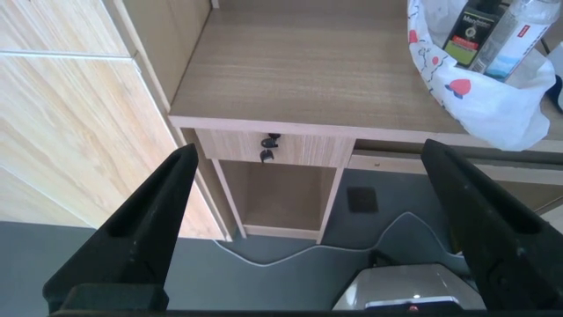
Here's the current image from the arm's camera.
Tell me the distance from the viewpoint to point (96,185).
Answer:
70.6 cm.
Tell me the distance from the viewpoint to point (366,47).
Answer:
57.5 cm.
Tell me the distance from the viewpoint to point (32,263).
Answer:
105.8 cm.
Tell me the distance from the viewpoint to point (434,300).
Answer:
74.9 cm.
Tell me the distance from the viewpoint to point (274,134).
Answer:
50.1 cm.
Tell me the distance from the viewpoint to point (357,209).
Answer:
114.6 cm.
